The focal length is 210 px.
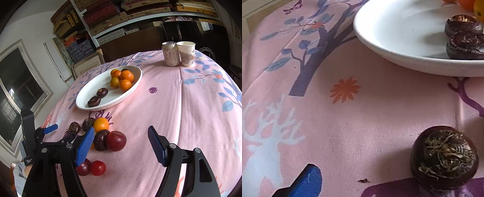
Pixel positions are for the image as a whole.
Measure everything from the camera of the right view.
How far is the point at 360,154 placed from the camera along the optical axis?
0.507 feet

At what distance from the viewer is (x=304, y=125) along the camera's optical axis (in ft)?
0.639

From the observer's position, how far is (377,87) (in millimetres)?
199

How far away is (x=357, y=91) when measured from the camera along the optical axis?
0.669 ft

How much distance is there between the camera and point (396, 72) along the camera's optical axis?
206 millimetres

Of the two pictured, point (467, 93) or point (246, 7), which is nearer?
point (467, 93)

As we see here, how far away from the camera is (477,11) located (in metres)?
0.212

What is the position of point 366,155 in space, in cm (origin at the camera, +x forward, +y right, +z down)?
(15.3, 0.2, 4.2)

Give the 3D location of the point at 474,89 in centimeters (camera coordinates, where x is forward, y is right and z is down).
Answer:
(16.3, 9.4, -0.8)

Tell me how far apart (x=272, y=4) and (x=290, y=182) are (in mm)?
1200

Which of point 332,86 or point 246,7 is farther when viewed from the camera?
point 246,7

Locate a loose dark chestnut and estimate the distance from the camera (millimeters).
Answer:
(443, 158), 108 millimeters

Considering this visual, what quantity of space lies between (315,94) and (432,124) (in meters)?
0.125

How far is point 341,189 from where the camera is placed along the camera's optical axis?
14.0 centimetres

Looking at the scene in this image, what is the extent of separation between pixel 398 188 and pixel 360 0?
37.1cm

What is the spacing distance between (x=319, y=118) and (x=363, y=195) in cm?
8.7

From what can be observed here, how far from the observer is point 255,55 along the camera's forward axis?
0.336 m

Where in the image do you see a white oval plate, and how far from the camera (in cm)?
(396, 31), 25.2 cm

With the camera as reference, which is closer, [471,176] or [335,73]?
[471,176]
